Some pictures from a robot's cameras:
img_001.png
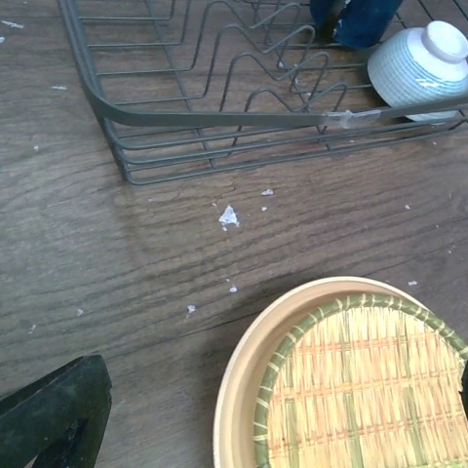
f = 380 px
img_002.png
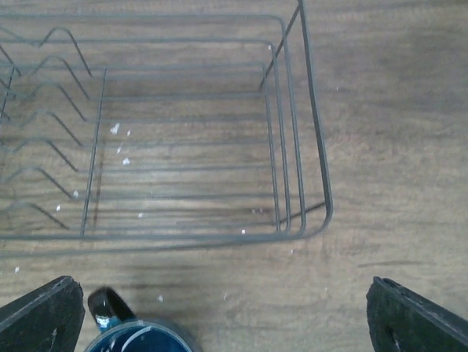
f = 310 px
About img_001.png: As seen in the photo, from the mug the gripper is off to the left.
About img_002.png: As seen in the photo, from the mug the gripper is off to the right.
